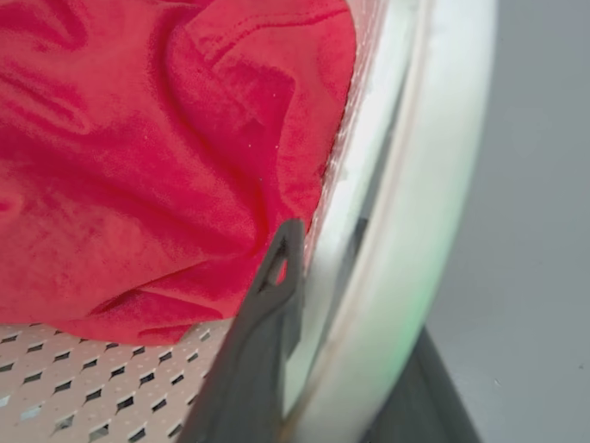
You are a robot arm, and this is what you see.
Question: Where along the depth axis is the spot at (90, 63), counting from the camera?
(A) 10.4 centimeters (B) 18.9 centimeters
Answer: B

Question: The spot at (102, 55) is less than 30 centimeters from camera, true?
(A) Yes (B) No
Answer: A

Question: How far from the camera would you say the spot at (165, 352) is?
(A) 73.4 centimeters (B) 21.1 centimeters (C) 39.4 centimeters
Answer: B

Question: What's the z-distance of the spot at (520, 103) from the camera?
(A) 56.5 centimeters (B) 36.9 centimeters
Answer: B

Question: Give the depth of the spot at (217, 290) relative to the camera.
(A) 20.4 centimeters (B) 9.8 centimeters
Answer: A

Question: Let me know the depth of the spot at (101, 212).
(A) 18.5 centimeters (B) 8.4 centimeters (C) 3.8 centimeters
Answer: A

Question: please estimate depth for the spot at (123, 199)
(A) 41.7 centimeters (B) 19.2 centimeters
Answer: B

